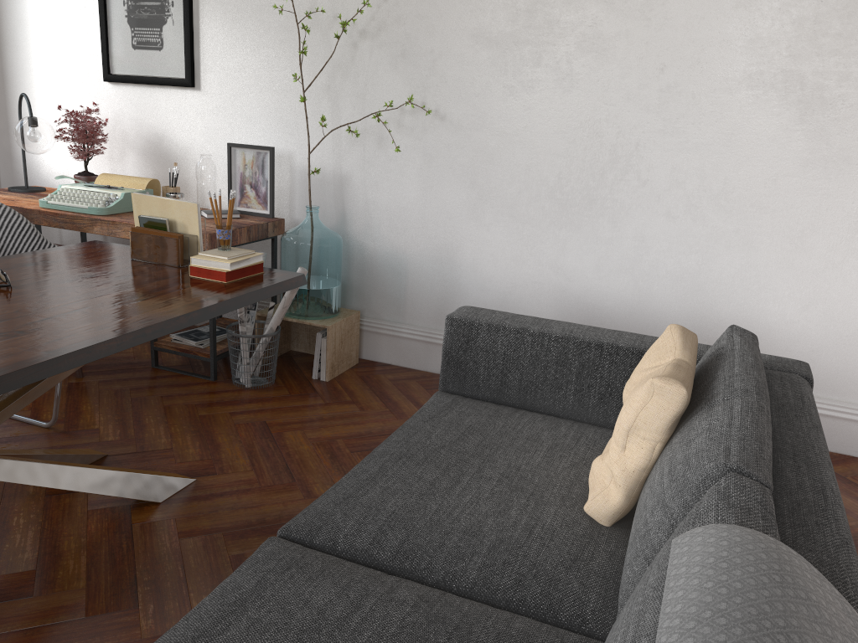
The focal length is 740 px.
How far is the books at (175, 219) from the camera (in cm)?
280.6
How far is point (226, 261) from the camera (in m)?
2.624
